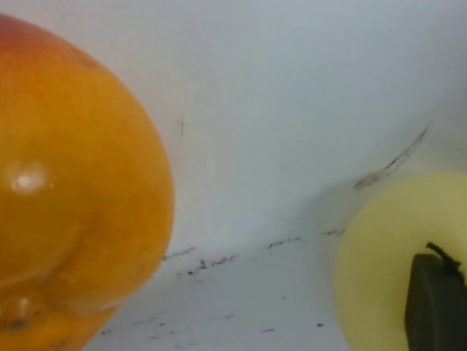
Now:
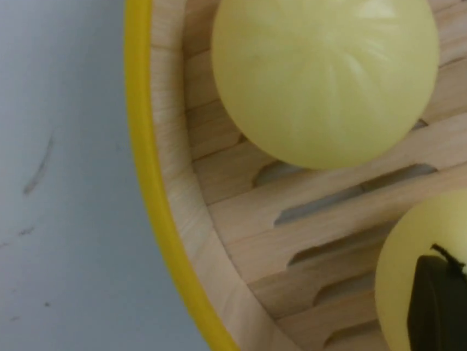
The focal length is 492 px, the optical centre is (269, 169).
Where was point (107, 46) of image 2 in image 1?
out of view
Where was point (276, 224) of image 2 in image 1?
out of view
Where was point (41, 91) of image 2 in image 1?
[441, 66]
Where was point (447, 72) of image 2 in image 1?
out of view
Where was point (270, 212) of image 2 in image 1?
out of view
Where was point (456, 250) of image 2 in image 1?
moved
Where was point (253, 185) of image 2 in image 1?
out of view
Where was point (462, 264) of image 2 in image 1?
on the gripper
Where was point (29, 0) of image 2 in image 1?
out of view
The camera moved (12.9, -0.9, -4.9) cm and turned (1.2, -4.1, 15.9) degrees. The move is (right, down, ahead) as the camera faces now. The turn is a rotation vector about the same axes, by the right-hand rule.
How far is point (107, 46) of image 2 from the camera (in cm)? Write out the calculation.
Same point in image 1: out of view, so can't triangulate
Depth by eye ~ 17.4 cm
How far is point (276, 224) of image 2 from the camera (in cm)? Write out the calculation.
Same point in image 1: out of view, so can't triangulate
Depth by eye ~ 15.2 cm
